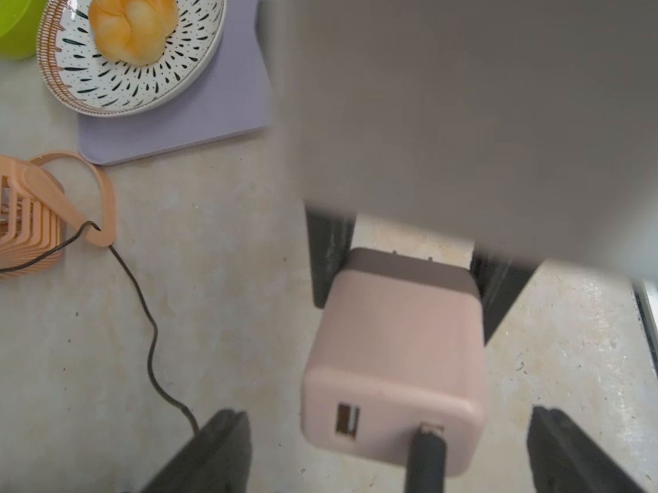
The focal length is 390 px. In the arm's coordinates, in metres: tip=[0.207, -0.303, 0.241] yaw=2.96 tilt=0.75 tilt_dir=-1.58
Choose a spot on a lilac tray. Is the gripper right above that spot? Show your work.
Lilac tray: at (222, 106)
Where the gripper would land: (376, 415)
Offset right in the picture ≈ -0.187 m
Offset up in the picture ≈ 0.203 m
Picture right, in the arm's axes = (cos(yaw), sin(yaw)) = (cos(2.96), sin(2.96)) = (-0.984, 0.181)
Picture up, in the arm's axes = (-sin(yaw), cos(yaw)) = (-0.181, -0.984)
Move = offset right * picture right + offset up * picture up = -0.187 * (-0.984, 0.181) + 0.203 * (-0.181, -0.984) = (0.147, -0.234) m
New position = tip + move = (0.207, -0.303) + (0.147, -0.234) = (0.354, -0.537) m
Length of the move = sqrt(0.147^2 + (-0.234)^2) = 0.276 m
Lined up (within 0.02 m)? 0.276 >= 0.02, so no
